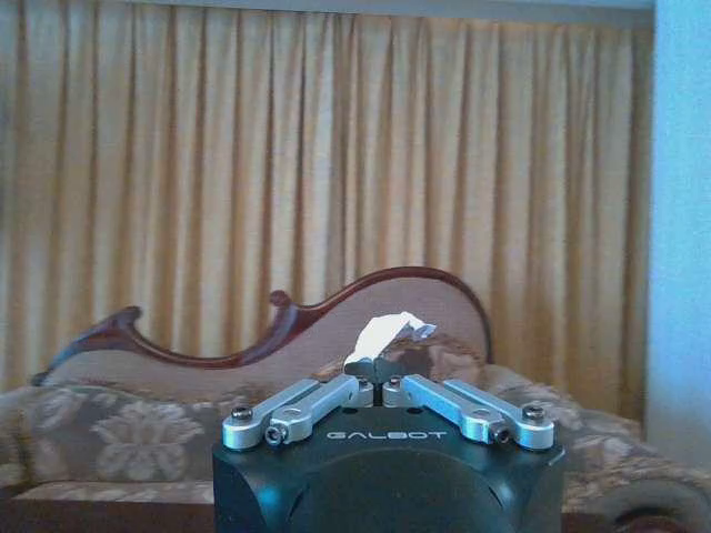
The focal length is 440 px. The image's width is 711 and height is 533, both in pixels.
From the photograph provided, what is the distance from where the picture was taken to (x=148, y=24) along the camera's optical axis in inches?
84.21

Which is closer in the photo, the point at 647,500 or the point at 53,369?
the point at 647,500

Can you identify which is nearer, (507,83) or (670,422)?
(670,422)

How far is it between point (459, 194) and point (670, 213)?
888 millimetres

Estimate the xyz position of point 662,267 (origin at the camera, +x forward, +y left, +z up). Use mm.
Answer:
(1735, -1254, 10)

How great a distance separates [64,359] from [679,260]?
2324 millimetres

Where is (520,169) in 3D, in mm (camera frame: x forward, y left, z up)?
(2203, -862, 510)

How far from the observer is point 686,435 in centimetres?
158.0

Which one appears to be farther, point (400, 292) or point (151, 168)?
point (151, 168)

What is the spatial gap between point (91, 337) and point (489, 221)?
182.5cm

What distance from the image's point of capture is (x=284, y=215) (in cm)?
212.6

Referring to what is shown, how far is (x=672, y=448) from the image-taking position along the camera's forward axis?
163.0 cm

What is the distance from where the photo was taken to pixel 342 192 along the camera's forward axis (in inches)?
85.10

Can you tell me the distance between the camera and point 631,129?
7.242 ft

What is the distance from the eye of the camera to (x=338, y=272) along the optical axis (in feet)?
7.088

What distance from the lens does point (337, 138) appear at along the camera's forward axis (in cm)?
214.6

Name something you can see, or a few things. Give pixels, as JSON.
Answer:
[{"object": "white crumpled scrap", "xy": [386, 332]}]

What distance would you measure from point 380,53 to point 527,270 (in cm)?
132.5
